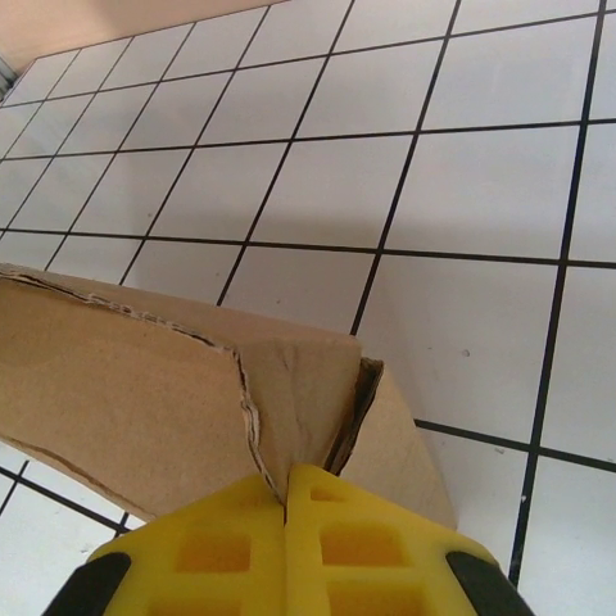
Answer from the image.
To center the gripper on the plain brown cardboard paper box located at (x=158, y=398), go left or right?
left

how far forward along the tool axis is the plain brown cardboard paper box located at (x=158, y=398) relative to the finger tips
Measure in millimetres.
43

